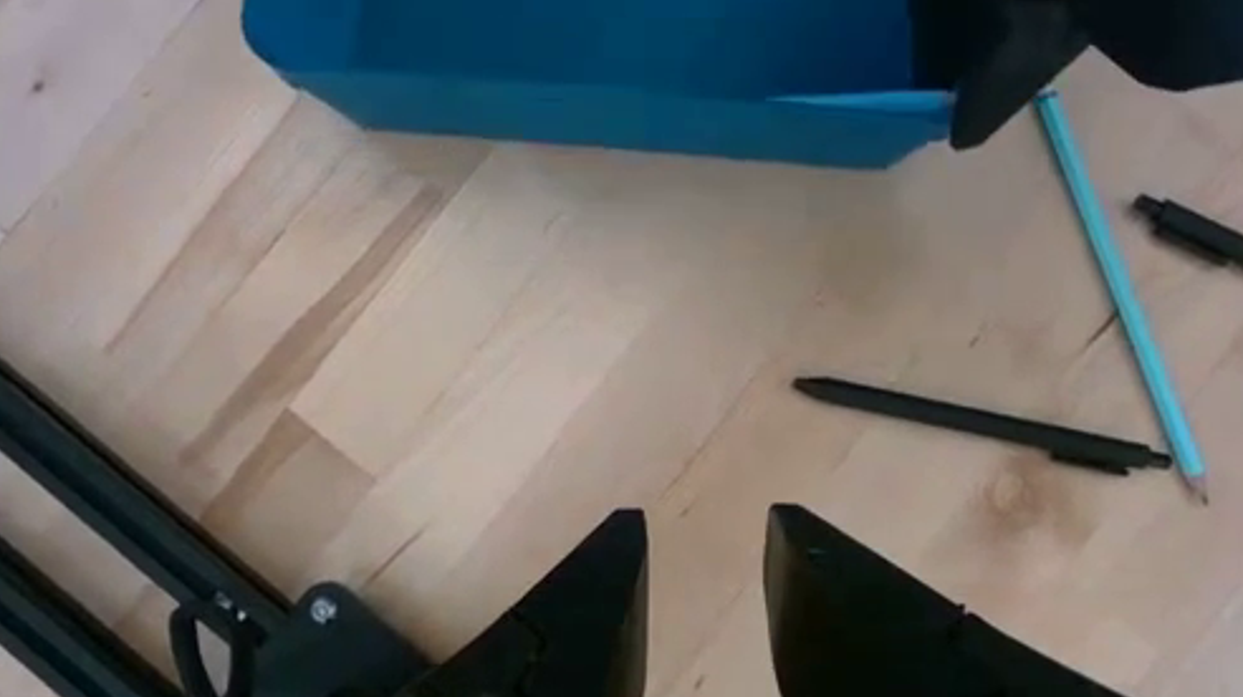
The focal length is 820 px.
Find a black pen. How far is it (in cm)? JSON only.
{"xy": [1100, 453], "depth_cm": 31.1}
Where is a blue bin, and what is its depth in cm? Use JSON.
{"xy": [696, 46], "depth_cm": 33.7}
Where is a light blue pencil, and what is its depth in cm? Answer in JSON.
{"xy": [1150, 364], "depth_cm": 31.6}
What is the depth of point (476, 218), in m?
0.34
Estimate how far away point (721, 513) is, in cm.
32.3
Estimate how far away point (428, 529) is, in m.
0.33
